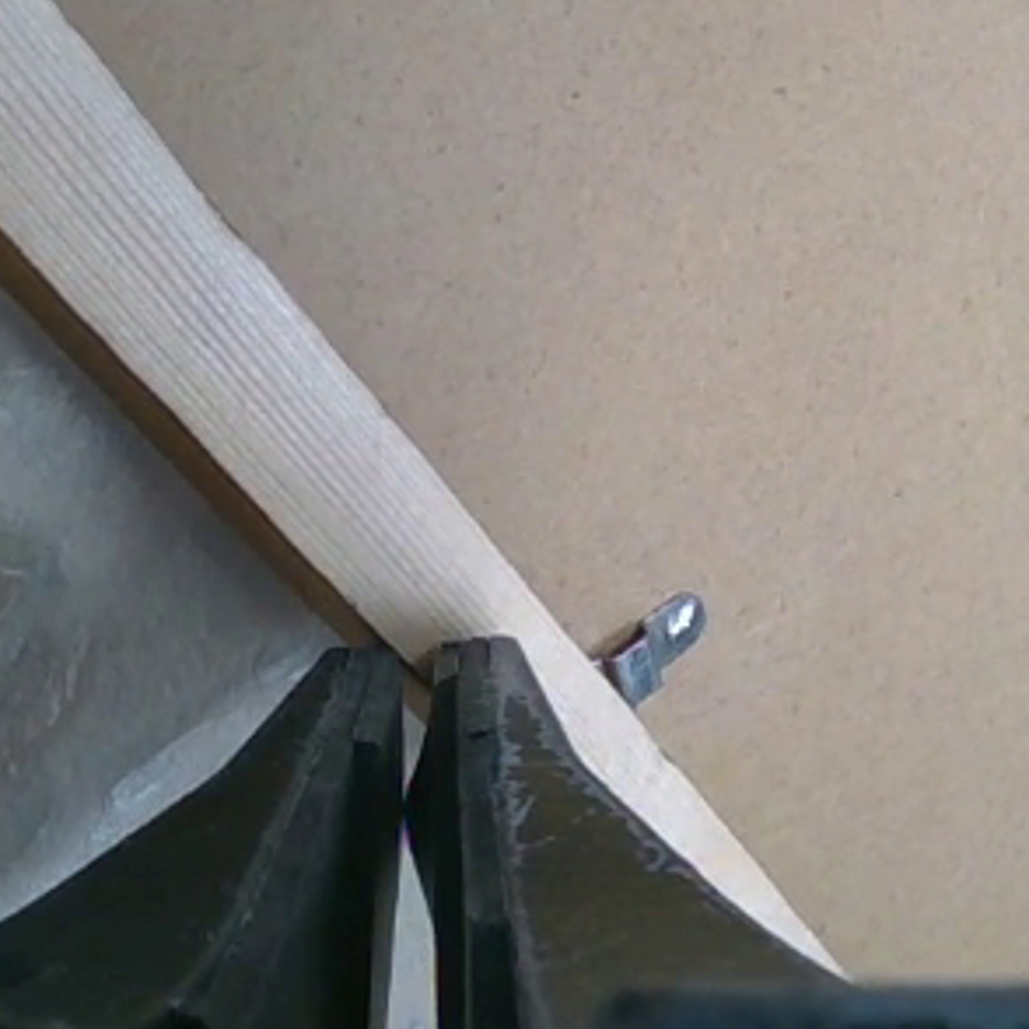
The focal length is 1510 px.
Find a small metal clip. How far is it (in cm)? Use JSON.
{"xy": [670, 631], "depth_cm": 18.0}
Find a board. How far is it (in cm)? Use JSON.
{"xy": [855, 12], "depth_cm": 17.6}
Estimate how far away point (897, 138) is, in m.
0.186
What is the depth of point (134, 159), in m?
0.128
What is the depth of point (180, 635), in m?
0.151
